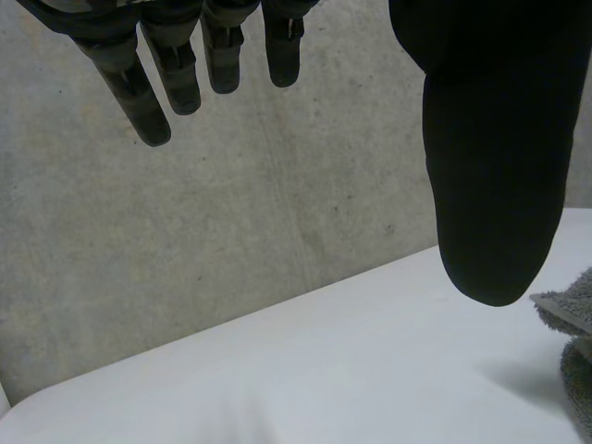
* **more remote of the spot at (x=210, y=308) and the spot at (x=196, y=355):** The spot at (x=210, y=308)
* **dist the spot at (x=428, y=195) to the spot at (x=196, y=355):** 601mm
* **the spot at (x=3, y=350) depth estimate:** 607mm
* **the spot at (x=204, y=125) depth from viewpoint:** 680mm
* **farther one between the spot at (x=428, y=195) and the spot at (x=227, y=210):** The spot at (x=428, y=195)
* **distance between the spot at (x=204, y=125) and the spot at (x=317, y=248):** 332mm
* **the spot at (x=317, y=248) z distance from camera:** 765mm
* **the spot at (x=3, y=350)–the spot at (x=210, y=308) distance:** 345mm
